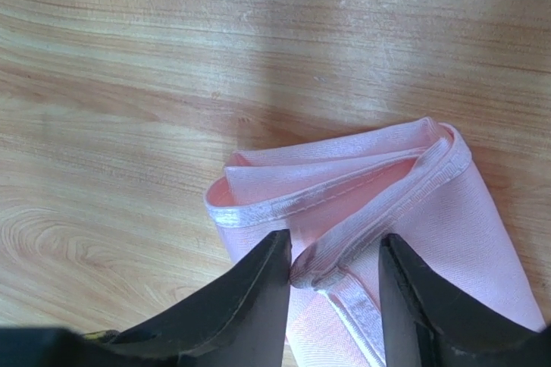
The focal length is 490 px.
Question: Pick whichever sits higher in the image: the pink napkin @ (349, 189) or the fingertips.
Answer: In the image, the pink napkin @ (349, 189) appears higher than the fingertips.

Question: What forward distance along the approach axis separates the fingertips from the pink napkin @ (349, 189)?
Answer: Still 1.5 centimeters.

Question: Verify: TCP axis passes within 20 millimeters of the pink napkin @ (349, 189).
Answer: Yes

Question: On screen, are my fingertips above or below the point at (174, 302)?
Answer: In the image, the fingertips are above the point at (174, 302).

